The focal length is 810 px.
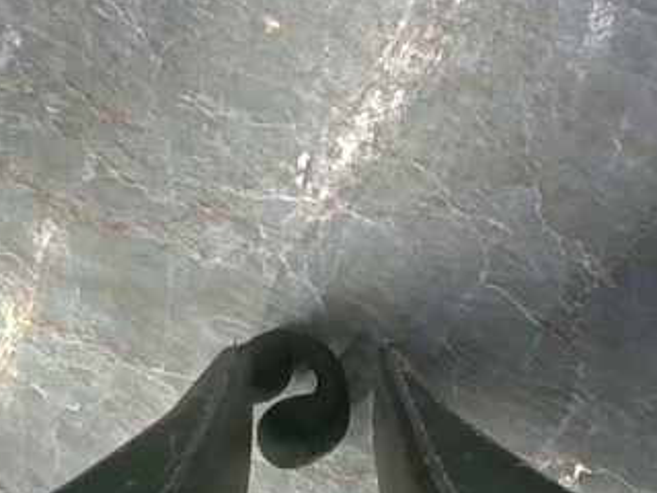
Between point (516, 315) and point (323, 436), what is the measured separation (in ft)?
0.139

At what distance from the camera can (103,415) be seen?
0.192 meters

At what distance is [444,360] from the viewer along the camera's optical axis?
0.147 m

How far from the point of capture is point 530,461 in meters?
0.145

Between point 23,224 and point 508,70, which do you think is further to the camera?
point 23,224

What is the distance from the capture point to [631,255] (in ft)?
0.418

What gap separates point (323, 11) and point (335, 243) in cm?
4.2

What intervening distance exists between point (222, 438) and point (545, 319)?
0.062 meters

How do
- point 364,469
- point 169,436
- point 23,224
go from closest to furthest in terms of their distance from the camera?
point 169,436, point 364,469, point 23,224

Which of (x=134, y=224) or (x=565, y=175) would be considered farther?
(x=134, y=224)

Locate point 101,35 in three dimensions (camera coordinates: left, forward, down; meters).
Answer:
(0.046, 0.163, -0.043)

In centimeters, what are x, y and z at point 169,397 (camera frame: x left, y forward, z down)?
(3.6, 18.1, 3.4)

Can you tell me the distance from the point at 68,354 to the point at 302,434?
0.240 feet

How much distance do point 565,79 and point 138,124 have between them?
86 millimetres

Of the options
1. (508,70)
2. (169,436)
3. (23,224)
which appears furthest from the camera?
(23,224)

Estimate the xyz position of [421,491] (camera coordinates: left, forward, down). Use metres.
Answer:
(-0.010, 0.084, 0.026)

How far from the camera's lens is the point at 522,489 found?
3.27 inches

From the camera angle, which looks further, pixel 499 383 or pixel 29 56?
pixel 29 56

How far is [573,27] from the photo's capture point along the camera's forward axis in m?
0.123

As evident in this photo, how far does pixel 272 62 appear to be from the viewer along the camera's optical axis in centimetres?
14.7

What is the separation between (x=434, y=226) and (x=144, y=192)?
2.51 inches

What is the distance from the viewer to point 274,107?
15.0 centimetres

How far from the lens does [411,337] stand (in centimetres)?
14.9
